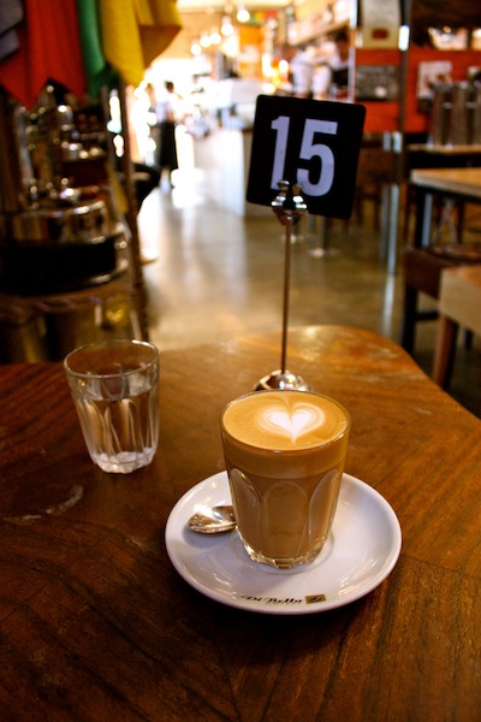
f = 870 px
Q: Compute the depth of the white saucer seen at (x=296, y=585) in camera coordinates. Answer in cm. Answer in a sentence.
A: The camera is 51.3 cm from the white saucer seen at (x=296, y=585).
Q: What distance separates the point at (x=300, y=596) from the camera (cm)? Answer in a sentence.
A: It's about 50.1 cm away.
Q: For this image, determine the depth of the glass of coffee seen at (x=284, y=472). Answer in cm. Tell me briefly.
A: Close to 51.3 cm.
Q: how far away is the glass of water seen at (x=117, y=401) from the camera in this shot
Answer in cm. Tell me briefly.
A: Roughly 64.7 cm from the viewpoint.
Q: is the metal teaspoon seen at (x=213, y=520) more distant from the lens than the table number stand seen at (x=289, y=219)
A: No.
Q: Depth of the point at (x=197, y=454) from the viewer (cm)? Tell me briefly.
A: 66.2 cm or so.
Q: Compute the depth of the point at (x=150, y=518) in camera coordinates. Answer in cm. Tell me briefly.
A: Estimated at 58.3 cm.
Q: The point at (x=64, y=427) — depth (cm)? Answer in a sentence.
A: The point at (x=64, y=427) sits about 70.9 cm away.
